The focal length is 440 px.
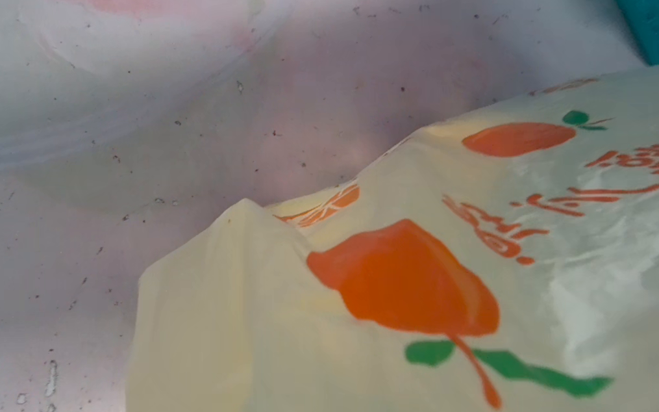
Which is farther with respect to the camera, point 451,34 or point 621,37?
point 621,37

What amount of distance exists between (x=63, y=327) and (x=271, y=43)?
0.214m

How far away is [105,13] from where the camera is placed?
26.6 centimetres

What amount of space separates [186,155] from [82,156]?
6.1cm

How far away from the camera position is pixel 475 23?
379mm

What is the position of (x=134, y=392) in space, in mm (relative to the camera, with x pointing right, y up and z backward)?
(-102, -91, -209)

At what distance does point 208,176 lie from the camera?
264mm

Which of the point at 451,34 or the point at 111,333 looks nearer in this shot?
the point at 111,333

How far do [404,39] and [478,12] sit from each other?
0.253 ft

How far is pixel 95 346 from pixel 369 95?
235 millimetres

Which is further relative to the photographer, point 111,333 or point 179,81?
point 179,81

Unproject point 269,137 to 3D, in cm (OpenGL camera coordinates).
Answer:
(-4.2, 4.0, -28.6)

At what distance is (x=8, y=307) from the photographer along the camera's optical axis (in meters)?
0.207

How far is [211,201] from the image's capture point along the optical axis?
26.1 cm

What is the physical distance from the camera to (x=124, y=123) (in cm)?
25.4

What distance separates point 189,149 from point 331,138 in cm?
9.6

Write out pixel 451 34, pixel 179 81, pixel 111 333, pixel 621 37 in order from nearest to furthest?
1. pixel 111 333
2. pixel 179 81
3. pixel 451 34
4. pixel 621 37

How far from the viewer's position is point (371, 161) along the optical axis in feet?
1.017

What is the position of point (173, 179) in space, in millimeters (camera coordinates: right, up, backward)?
(-97, 14, -256)

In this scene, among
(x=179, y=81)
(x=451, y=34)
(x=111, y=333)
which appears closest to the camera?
(x=111, y=333)

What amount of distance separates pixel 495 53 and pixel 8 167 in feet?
1.170

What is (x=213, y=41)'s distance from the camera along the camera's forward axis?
0.289m

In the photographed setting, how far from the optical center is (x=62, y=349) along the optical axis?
21.2 centimetres
